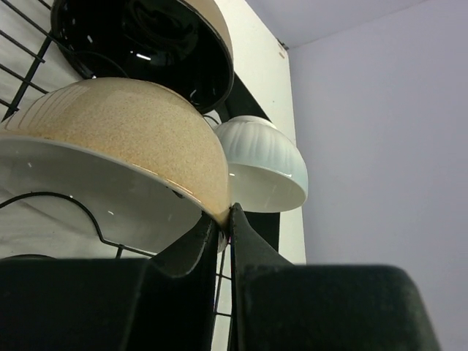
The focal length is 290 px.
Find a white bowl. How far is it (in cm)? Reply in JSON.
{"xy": [264, 165], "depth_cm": 21.3}
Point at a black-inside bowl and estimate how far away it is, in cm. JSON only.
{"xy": [145, 36], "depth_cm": 19.3}
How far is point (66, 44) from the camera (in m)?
0.173
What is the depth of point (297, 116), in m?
0.682
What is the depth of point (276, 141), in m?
0.226
